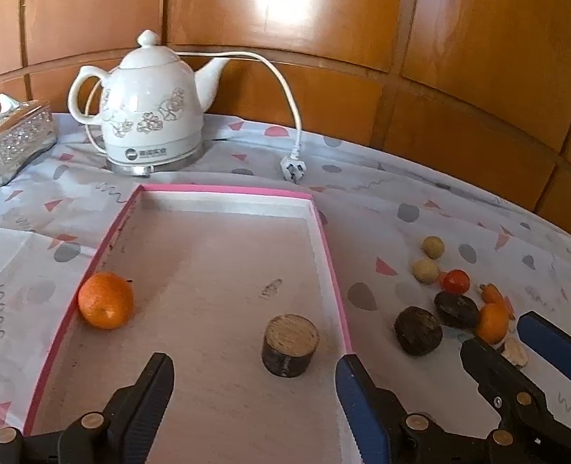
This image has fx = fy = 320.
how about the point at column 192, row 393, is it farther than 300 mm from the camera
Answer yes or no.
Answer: no
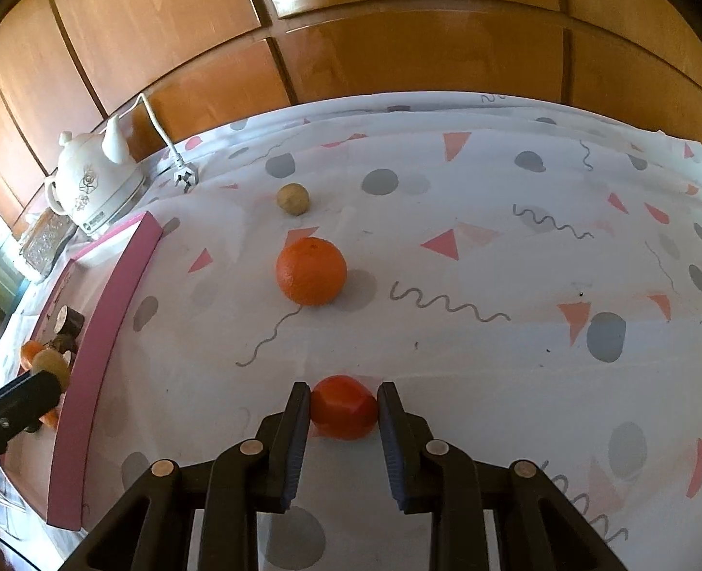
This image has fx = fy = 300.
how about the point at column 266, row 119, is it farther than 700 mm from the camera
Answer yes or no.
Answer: no
